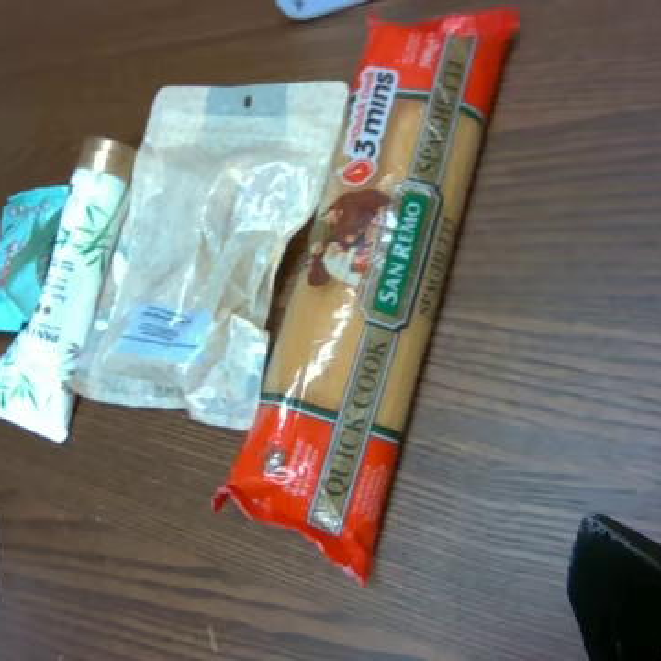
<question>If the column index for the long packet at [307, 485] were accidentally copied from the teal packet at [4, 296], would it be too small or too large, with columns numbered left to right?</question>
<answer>too small</answer>
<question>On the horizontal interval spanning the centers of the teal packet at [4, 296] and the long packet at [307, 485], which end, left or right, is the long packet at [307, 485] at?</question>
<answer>right</answer>
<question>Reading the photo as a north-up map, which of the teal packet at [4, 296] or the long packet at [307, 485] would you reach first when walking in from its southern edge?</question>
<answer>the long packet</answer>
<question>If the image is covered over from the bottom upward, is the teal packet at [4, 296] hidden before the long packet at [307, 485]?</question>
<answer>no</answer>
